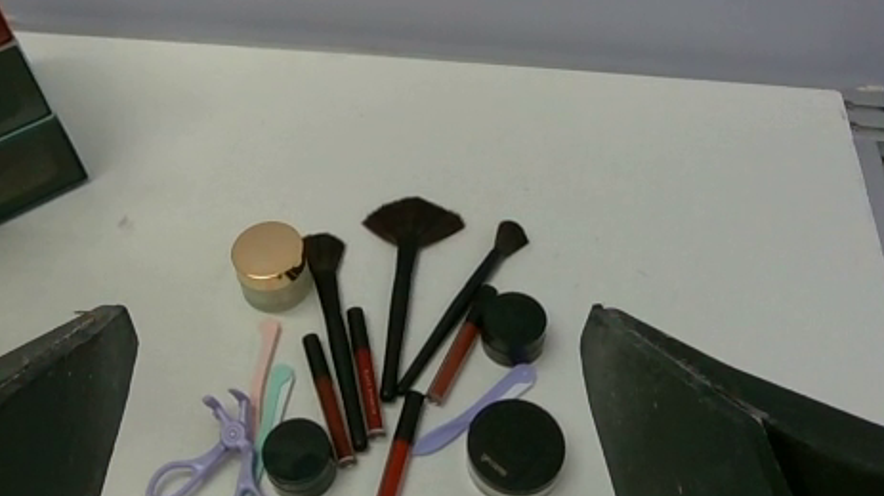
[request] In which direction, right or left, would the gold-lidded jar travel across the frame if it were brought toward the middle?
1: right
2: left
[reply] 1
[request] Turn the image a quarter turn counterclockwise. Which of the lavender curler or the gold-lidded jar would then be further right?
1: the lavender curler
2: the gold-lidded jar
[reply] 1
